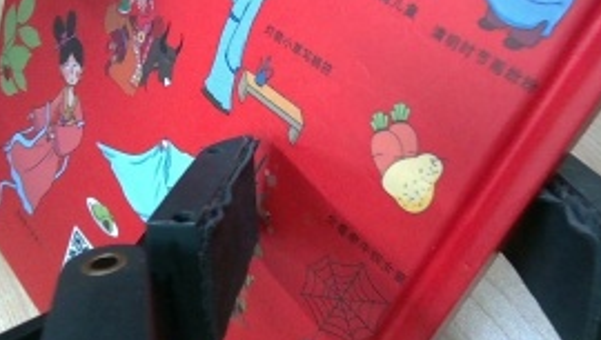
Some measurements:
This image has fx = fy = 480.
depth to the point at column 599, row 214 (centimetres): 6.4
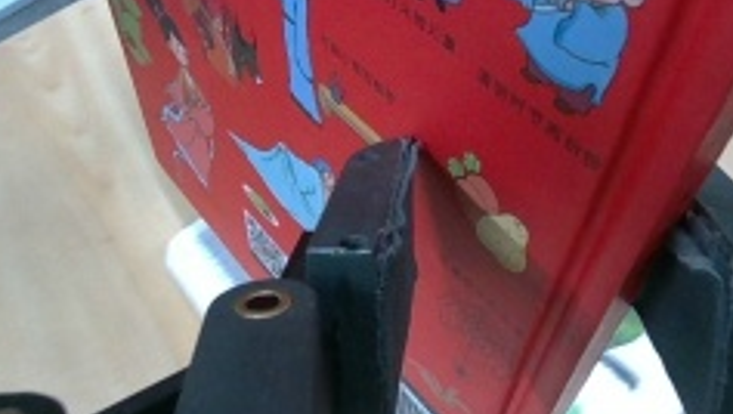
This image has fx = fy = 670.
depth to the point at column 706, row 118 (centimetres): 5.7
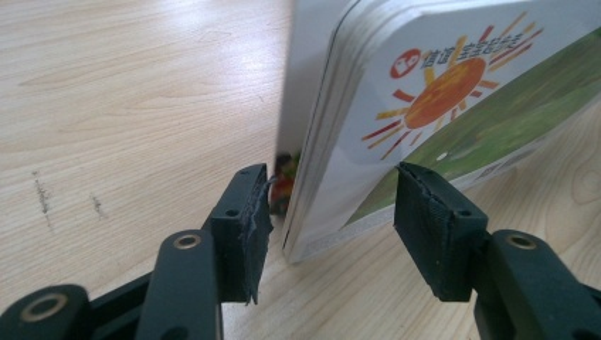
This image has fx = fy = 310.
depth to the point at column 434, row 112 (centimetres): 9.4
